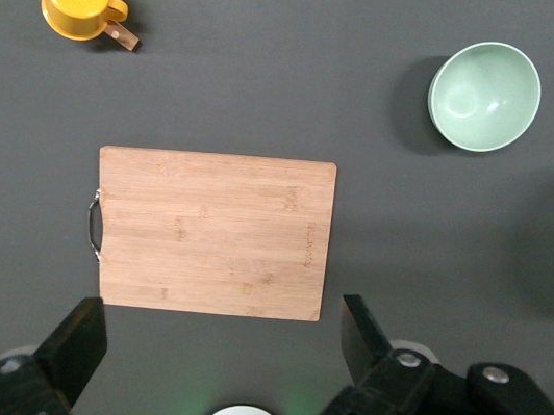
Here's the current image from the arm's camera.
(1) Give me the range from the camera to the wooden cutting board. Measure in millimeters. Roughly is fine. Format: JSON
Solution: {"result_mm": 580}
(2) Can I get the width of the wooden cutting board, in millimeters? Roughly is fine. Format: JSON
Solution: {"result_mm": 323}
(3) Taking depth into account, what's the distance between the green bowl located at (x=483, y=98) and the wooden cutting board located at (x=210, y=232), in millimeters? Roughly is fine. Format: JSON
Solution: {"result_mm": 418}
